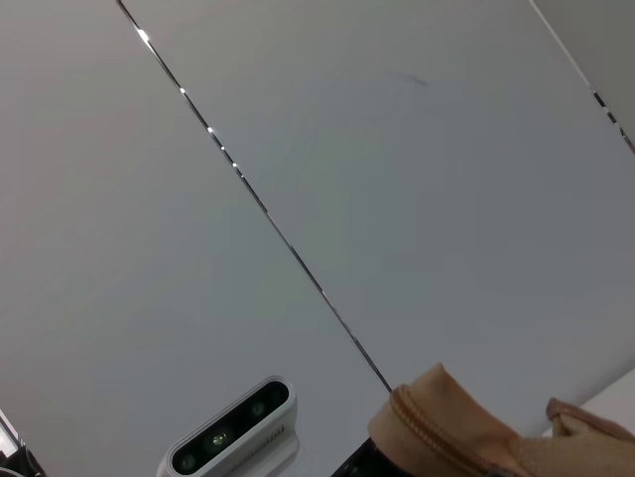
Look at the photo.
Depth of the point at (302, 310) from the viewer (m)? It's 0.720 meters away.
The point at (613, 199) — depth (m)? Close to 0.722 meters.
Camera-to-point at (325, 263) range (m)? The point at (325, 263) sits about 0.720 meters away.
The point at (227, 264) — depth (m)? Estimated at 0.716 meters.
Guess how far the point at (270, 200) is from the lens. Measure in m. The depth is 0.717 meters.
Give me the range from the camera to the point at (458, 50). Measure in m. Its depth is about 0.714 meters.
